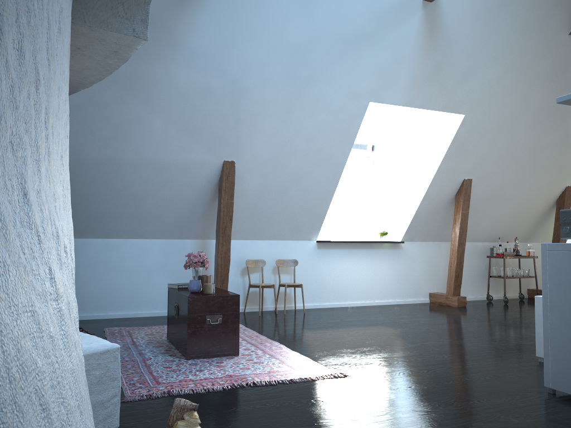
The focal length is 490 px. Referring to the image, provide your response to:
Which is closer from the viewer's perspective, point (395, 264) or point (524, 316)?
point (524, 316)

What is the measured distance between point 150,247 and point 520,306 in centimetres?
536

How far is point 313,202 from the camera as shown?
6.55 m

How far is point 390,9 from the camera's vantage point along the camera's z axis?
5.19 meters

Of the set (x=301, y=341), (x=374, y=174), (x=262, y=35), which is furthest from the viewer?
(x=374, y=174)

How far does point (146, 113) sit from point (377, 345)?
127 inches

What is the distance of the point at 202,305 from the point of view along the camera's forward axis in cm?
390

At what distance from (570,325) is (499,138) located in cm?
448

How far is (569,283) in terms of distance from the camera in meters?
2.92

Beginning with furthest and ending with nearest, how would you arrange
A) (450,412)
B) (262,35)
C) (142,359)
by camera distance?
(262,35), (142,359), (450,412)

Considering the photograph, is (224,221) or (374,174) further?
(374,174)

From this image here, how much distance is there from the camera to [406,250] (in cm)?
763

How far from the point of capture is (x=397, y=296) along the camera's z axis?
7.52 metres

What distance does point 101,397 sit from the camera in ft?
3.88

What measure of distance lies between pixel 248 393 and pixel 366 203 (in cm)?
2130

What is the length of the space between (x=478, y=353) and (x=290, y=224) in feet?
10.3

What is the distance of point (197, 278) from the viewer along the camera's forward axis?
456cm

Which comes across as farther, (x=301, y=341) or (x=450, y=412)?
(x=301, y=341)

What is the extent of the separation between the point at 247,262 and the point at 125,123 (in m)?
2.36

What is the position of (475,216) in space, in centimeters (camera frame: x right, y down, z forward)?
(298, 4, 775)

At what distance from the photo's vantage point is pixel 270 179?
6111 mm

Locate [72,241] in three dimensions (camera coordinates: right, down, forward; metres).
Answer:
(-0.37, 0.05, 0.87)

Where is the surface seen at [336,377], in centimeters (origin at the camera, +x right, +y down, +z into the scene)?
(35, 111, 336)
